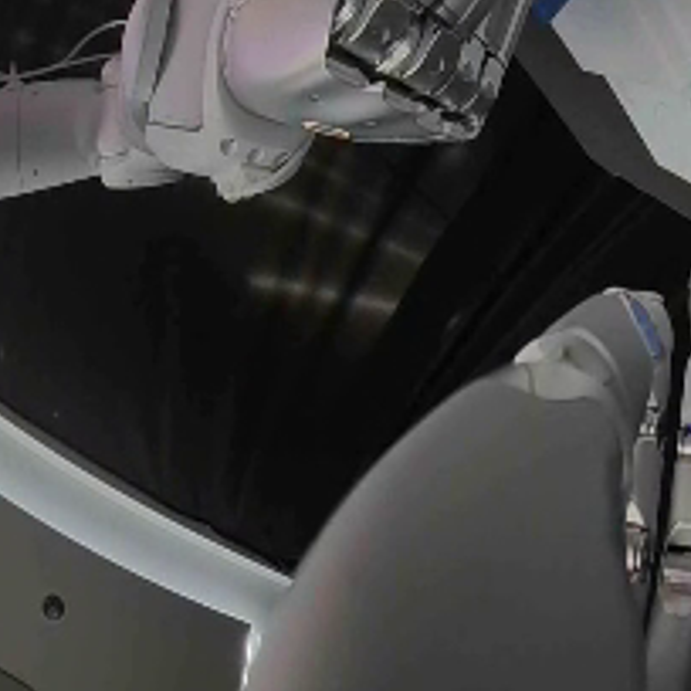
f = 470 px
**Question:** am i right that the surface at (279, 425) is further from camera than the surface at (580, 8)
Write 1 for yes and 0 for no.
**Answer:** 1

**Question:** nearer the camera? the surface at (198, 333) or the surface at (685, 76)
**Answer:** The surface at (685, 76).

**Question:** Which is farther from the spot the photo was taken from, the surface at (167, 506) or the surface at (228, 408)?
**Answer:** The surface at (167, 506).

**Question:** Give an estimate of the distance between the surface at (167, 506) and the surface at (580, 8). (in cm) No need to be exact.
**Answer:** About 136 centimetres.

**Question:** From where this photo was taken, how far away is the surface at (154, 689) (cm)? No need to be exact.
**Answer:** About 107 centimetres.

**Question:** Can you measure the surface at (685, 76) to the surface at (198, 333) (cm)? No need to be exact.
**Answer:** About 92 centimetres.

